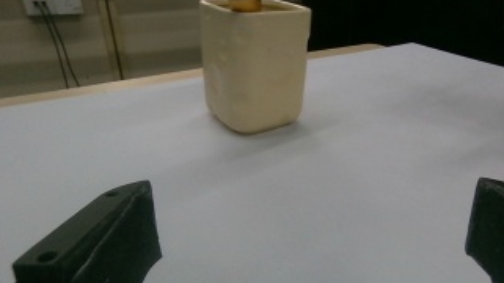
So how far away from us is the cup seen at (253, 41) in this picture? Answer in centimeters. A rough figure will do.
The cup seen at (253, 41) sits about 27 cm away.
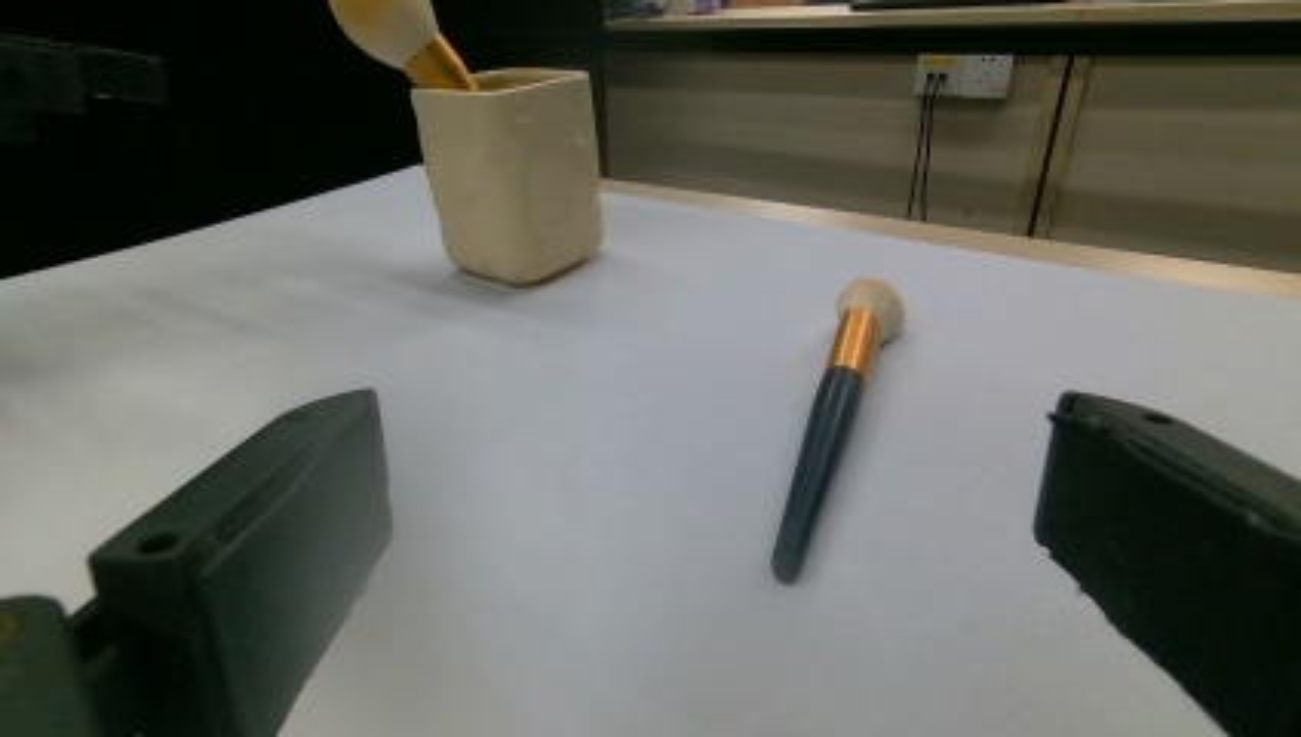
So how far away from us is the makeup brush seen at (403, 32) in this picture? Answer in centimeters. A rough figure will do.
The makeup brush seen at (403, 32) sits about 34 cm away.
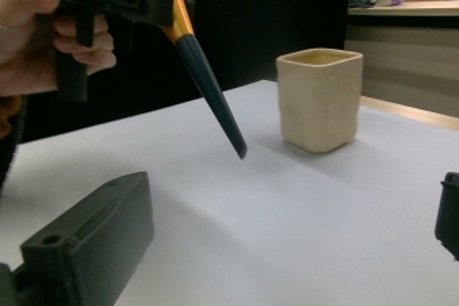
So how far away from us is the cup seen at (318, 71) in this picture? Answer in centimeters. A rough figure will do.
The cup seen at (318, 71) sits about 30 cm away.
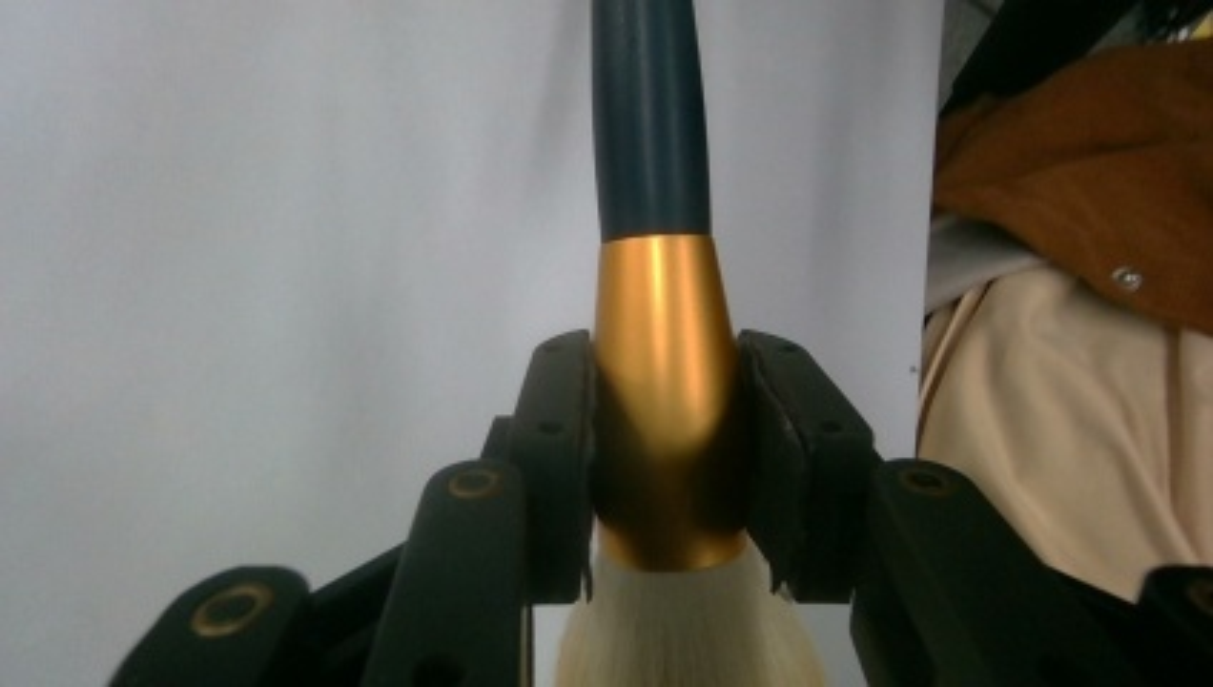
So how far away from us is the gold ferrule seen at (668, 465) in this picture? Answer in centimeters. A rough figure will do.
The gold ferrule seen at (668, 465) sits about 7 cm away.
